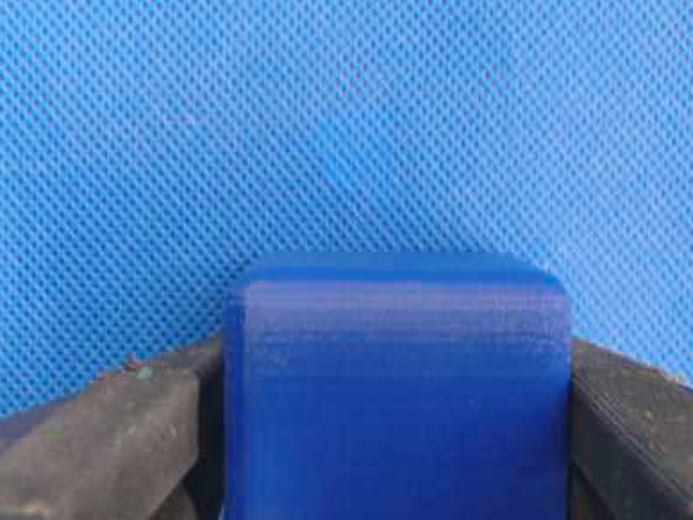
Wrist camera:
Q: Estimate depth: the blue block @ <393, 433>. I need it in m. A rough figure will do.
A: Close to 0.14 meters.
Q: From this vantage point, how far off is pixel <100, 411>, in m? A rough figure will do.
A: The depth is 0.12 meters.
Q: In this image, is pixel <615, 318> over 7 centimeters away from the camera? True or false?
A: True
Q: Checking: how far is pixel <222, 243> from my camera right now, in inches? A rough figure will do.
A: It's about 7 inches away.
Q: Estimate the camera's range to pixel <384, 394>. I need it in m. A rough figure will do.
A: Approximately 0.13 meters.
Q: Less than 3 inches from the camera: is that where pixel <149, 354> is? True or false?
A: False
